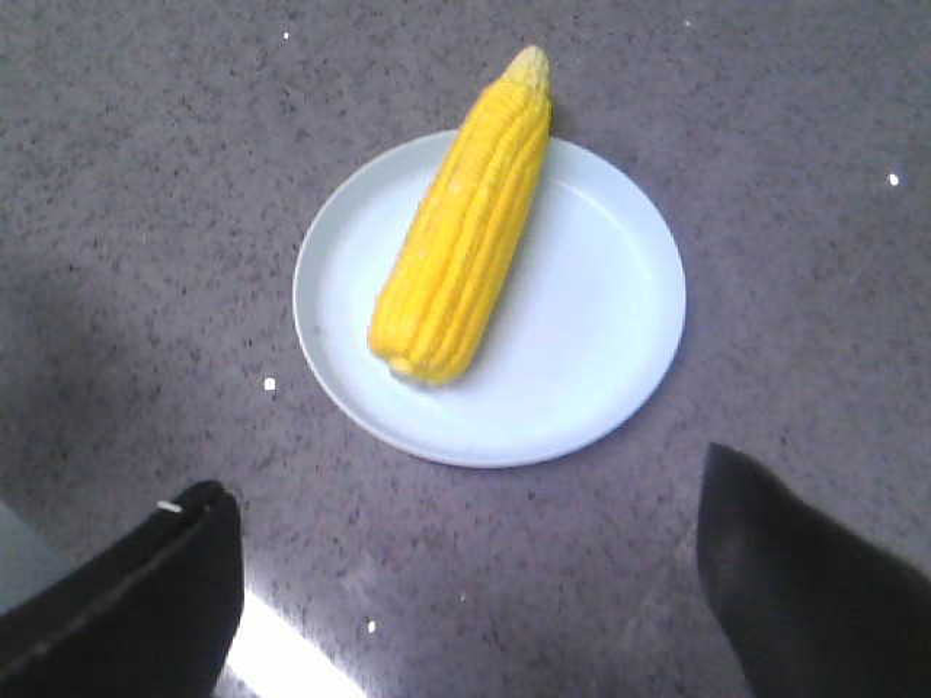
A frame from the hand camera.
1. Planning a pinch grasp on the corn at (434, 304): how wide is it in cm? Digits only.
4.7
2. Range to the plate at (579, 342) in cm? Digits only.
34.5
